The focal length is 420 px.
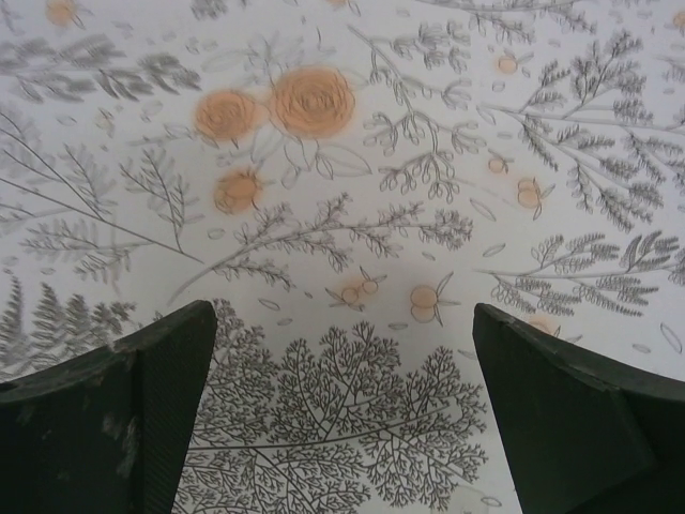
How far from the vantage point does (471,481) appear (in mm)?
156

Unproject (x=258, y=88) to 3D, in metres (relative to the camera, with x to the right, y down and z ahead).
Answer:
(-0.038, -0.081, 0.199)

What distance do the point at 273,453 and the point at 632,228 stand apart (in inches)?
7.00

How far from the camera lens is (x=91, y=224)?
7.13 inches

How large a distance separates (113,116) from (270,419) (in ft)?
0.507

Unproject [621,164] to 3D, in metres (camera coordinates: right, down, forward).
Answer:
(0.129, -0.043, 0.190)

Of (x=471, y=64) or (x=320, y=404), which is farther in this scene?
(x=471, y=64)

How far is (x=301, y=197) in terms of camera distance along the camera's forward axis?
0.185m

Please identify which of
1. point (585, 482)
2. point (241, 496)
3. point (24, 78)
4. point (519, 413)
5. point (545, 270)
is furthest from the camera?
point (24, 78)

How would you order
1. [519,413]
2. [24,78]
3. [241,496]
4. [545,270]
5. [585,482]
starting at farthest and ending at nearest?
1. [24,78]
2. [545,270]
3. [241,496]
4. [519,413]
5. [585,482]

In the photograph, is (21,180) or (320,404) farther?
(21,180)

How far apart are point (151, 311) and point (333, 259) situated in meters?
0.078

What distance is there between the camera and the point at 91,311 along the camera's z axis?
0.171 meters

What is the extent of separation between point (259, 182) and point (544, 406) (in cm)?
14.0

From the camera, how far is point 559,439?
9.0 cm

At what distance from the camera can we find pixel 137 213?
0.182 meters

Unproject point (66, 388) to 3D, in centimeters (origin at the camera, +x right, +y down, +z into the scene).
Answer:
(-4.6, 2.2, 7.1)

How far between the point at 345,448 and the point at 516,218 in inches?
4.69

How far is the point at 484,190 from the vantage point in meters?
0.186

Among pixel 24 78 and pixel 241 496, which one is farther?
pixel 24 78

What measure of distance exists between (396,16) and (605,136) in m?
0.116

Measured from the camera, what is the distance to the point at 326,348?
0.552ft

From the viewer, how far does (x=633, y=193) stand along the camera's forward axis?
186mm
